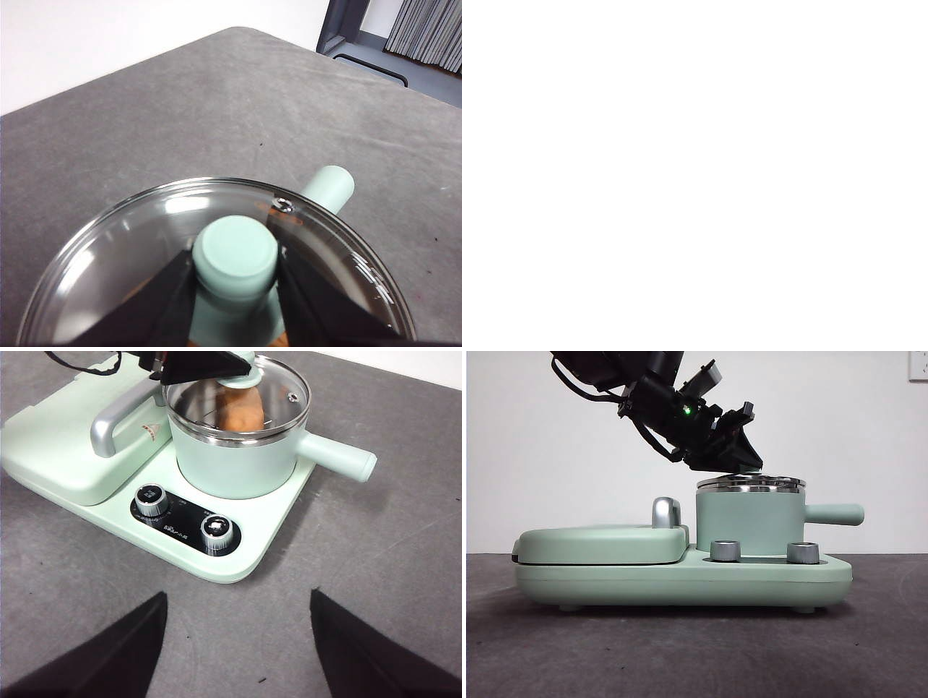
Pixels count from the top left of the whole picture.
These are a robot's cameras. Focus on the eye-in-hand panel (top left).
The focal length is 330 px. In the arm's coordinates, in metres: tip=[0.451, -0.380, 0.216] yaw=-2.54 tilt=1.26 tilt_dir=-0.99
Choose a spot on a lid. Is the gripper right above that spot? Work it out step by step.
Lid: at (145, 239)
Spot straight below the gripper: (239, 252)
Gap right in the picture ≈ -0.047 m
Gap up in the picture ≈ 0.036 m
Picture right, in the arm's axes = (cos(yaw), sin(yaw)) = (cos(-2.54), sin(-2.54)) = (-0.824, -0.566)
Picture up, in the arm's axes = (-sin(yaw), cos(yaw)) = (0.566, -0.824)
Move = gap right × picture right + gap up × picture up = -0.047 × (-0.824, -0.566) + 0.036 × (0.566, -0.824) = (0.059, -0.003) m
New position = tip + move = (0.451, -0.380) + (0.059, -0.003) = (0.510, -0.383) m
Length of the move = √(0.059² + (-0.003)²) = 0.059 m
Lined up (within 0.02 m)? 0.059 ≥ 0.02, so no
